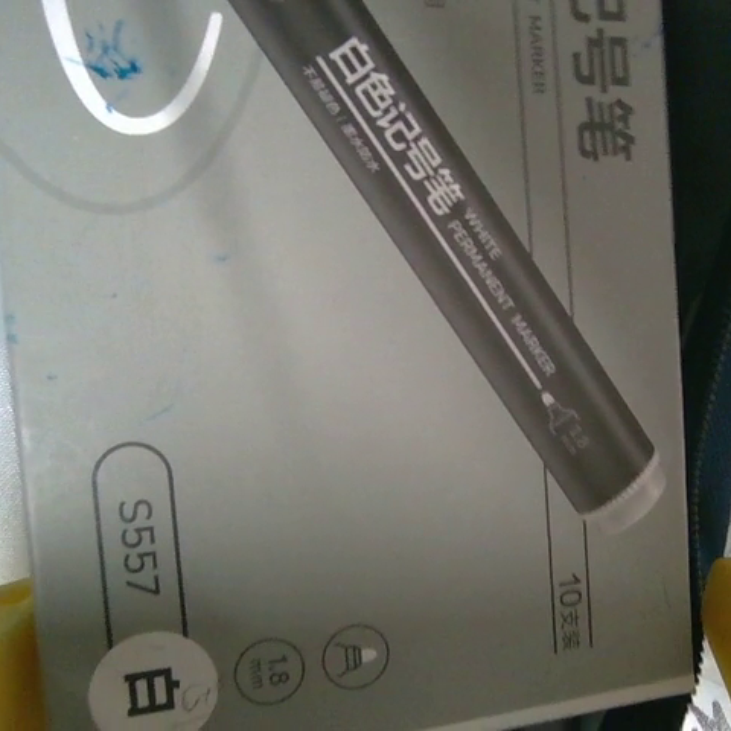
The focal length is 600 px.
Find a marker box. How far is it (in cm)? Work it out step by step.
Position in the image: (293, 381)
Opposite edges: (11, 375), (680, 345)
Span in pixels = sqrt((680 - 11)^2 + (375 - 345)^2) = 670 px
Physical span: about 8.5 cm
Depth = focal length * physical span / span in pixels = 600 * 8.5 / 670 = 7.6 cm
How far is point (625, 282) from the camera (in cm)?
8.1
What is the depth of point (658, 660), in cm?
8.6
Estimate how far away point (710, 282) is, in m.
0.098
